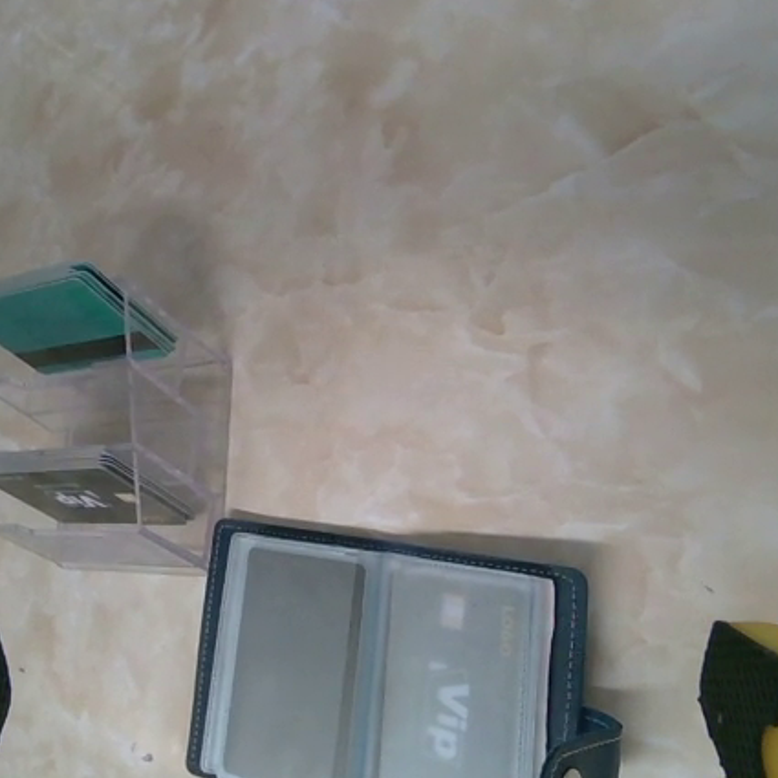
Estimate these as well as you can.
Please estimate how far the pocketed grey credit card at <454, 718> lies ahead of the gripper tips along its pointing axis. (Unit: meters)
About 0.095 meters.
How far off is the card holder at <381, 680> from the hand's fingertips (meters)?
About 0.172 meters.
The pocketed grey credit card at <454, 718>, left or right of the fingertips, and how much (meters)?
Right: 0.033 meters.
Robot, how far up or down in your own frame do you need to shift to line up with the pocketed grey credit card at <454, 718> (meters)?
Down: 0.127 meters.
